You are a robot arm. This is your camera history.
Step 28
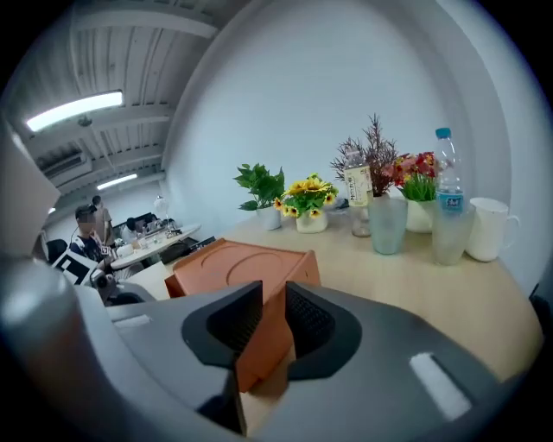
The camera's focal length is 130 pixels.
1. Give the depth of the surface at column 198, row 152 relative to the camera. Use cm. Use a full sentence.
In camera coordinates, the surface at column 198, row 152 has a depth of 153.4 cm.
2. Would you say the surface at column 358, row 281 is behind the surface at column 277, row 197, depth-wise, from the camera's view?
No.
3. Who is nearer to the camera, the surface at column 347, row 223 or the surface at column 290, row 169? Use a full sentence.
Of the surface at column 347, row 223 and the surface at column 290, row 169, the one in front from the camera's view is the surface at column 347, row 223.
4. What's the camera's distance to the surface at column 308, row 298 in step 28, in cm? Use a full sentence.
Seen from the camera, the surface at column 308, row 298 in step 28 lies at a depth of 7.7 cm.
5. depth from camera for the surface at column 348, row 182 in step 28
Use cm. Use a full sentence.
The photo places the surface at column 348, row 182 in step 28 at a depth of 27.2 cm.
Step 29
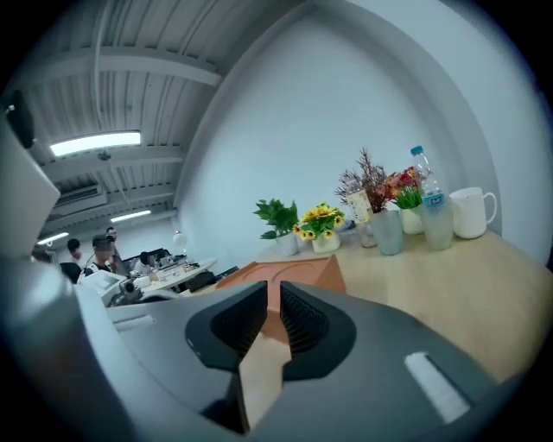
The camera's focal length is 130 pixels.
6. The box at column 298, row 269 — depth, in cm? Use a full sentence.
Relative to the camera, the box at column 298, row 269 sits at a depth of 23.5 cm.
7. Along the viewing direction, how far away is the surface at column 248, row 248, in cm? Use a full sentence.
The photo places the surface at column 248, row 248 at a depth of 159.1 cm.
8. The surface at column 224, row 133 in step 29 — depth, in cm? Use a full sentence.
The camera depth at the surface at column 224, row 133 in step 29 is 134.3 cm.
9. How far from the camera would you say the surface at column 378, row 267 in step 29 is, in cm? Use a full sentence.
Along the camera's viewing axis, the surface at column 378, row 267 in step 29 is 23.6 cm out.
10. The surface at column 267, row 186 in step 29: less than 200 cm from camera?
Yes.
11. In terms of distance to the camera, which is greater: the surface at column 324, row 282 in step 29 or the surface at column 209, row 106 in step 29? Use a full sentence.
Comparing the surface at column 209, row 106 in step 29 and the surface at column 324, row 282 in step 29, the more distant object is the surface at column 209, row 106 in step 29.
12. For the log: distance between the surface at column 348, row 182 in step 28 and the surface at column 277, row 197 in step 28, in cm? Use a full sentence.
Measured point to point, the surface at column 348, row 182 in step 28 and the surface at column 277, row 197 in step 28 are 28.5 cm apart.
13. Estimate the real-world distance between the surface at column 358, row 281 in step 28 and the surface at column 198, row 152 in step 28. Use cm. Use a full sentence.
Between the surface at column 358, row 281 in step 28 and the surface at column 198, row 152 in step 28, the distance is 209.0 cm.
